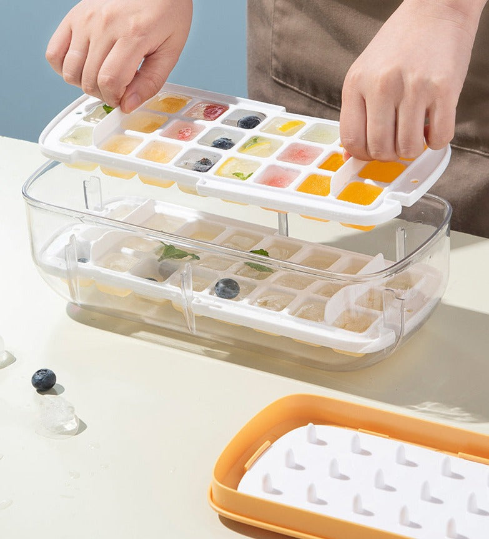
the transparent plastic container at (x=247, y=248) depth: 43 inches
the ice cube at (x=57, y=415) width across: 1 inch
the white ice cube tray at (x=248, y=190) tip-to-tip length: 10 inches
